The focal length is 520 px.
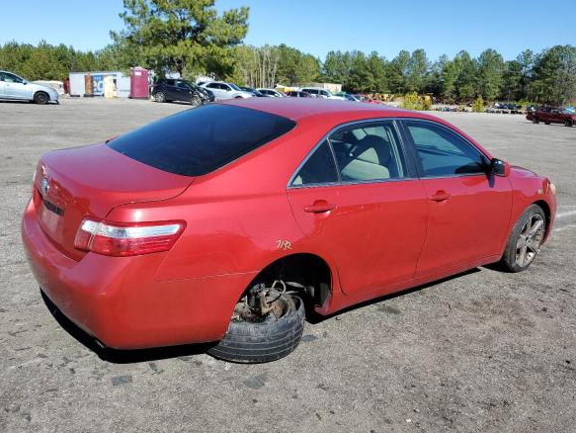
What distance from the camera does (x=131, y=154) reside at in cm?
320

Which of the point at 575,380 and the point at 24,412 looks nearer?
the point at 24,412

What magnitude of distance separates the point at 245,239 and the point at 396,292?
1.74m

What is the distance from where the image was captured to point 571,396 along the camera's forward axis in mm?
2937

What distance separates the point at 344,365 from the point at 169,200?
4.73ft

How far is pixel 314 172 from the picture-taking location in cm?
306

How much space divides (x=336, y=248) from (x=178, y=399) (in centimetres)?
120

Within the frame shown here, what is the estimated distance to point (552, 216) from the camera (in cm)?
505

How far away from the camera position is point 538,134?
2680cm

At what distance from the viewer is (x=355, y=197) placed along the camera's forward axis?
316 centimetres

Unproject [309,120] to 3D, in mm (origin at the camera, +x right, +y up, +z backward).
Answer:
(135, 598, -3225)

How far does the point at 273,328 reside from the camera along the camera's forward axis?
2939 millimetres

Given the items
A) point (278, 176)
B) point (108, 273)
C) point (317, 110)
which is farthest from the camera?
point (317, 110)

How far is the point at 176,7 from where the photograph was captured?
5154 centimetres

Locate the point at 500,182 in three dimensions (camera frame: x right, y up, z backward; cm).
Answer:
(176, 28, -427)

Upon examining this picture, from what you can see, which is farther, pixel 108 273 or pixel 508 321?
pixel 508 321

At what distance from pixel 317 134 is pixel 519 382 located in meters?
1.90

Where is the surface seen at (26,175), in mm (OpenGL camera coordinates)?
(-3849, 603, -7685)

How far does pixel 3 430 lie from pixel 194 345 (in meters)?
1.09

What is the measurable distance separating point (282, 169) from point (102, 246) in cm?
104

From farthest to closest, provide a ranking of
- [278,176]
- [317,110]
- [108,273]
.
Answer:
[317,110] → [278,176] → [108,273]

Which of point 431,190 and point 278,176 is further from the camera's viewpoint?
point 431,190

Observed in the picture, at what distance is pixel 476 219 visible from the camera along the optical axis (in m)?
4.02
